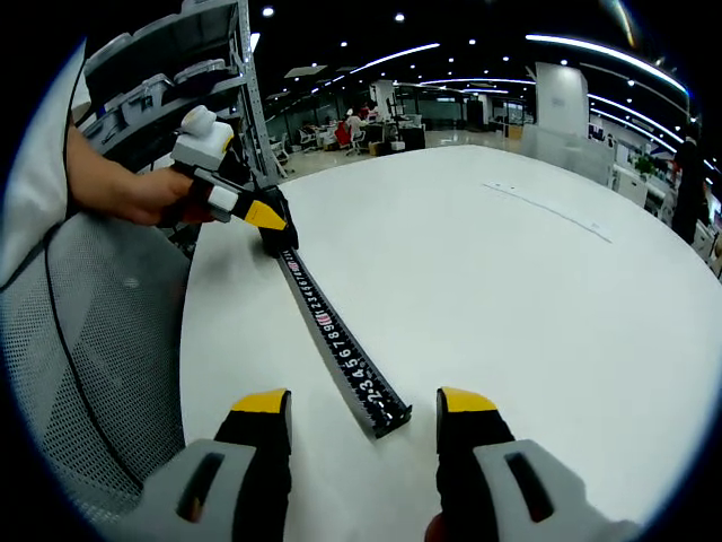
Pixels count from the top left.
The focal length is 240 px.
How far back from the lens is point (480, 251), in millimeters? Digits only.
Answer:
256
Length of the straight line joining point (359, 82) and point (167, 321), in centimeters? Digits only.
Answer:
681
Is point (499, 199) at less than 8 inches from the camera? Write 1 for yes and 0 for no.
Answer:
0
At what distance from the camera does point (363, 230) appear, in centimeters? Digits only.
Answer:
32
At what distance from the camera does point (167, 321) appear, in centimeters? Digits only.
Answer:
22
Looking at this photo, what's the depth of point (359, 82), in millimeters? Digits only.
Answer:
4688
